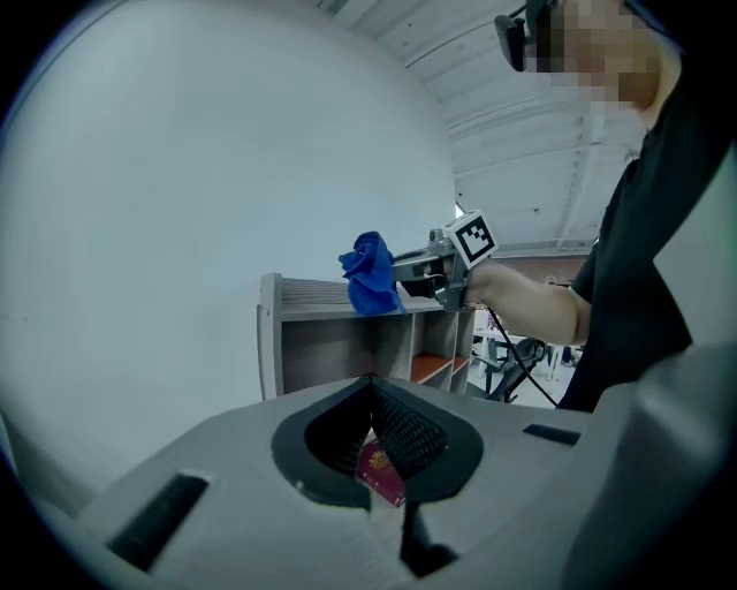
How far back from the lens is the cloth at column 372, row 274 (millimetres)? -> about 251 millimetres
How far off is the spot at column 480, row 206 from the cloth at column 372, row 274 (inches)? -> about 129.7 inches
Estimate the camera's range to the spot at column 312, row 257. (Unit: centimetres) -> about 37.7 centimetres
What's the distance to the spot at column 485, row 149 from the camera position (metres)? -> about 1.341 metres
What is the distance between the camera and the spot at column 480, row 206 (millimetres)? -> about 2523 millimetres
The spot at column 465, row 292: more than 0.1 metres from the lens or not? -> yes
